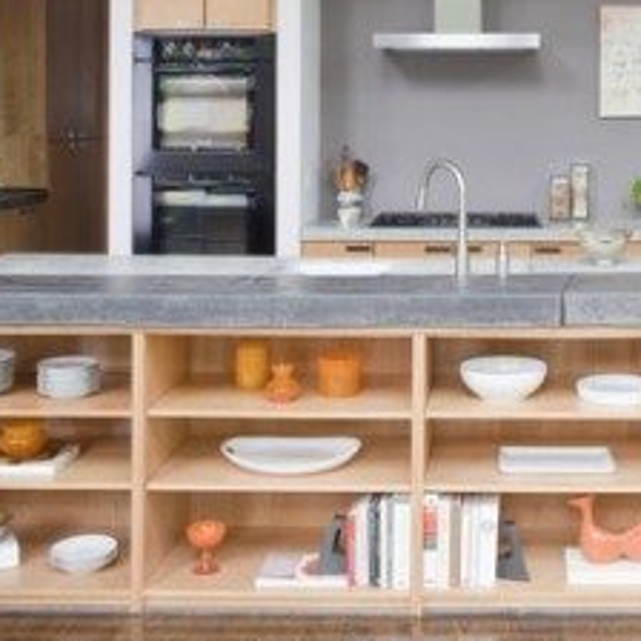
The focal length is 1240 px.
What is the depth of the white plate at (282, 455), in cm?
331.2
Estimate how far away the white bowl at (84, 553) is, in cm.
333.2
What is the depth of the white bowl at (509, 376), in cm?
325.4
